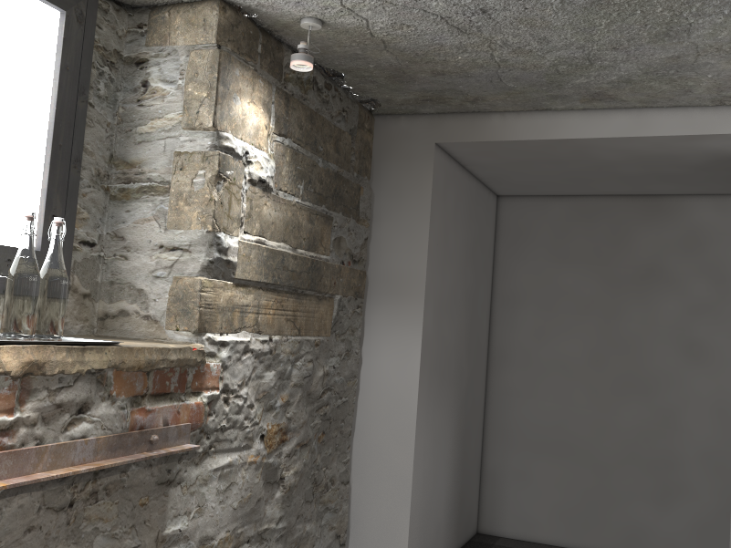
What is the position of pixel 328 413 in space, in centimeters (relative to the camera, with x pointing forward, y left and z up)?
(334, 15, -57)

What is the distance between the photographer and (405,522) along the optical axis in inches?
140

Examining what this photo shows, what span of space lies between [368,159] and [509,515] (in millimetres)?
2356

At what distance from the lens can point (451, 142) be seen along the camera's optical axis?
3631 millimetres

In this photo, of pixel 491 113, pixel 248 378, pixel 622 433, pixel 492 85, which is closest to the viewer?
pixel 248 378

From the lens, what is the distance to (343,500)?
356 cm

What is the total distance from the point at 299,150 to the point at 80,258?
0.92m

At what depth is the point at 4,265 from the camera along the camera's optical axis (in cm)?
219

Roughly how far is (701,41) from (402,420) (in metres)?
1.96

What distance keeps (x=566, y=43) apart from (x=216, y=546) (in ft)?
6.50

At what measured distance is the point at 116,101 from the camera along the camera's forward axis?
259cm

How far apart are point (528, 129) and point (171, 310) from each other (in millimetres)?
1818

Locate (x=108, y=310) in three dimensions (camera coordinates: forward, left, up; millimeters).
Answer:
(2546, 808, -114)

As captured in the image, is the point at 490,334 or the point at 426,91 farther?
the point at 490,334

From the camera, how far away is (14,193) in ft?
7.36

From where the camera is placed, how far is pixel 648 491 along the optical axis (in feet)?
14.7

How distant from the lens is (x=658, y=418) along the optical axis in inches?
177

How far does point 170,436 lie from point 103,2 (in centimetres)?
135

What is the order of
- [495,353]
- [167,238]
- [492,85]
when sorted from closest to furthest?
[167,238], [492,85], [495,353]

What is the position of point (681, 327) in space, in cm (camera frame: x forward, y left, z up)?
(449, -175, -30)

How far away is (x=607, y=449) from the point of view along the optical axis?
4571 millimetres

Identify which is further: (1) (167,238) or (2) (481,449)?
(2) (481,449)

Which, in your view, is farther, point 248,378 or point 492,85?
point 492,85
